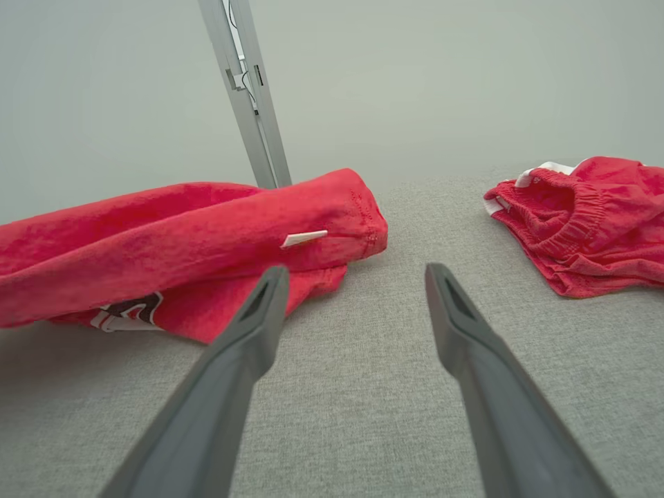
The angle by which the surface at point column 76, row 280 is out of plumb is 5°.
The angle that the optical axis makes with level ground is 37°.
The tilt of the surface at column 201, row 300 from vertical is 72°.
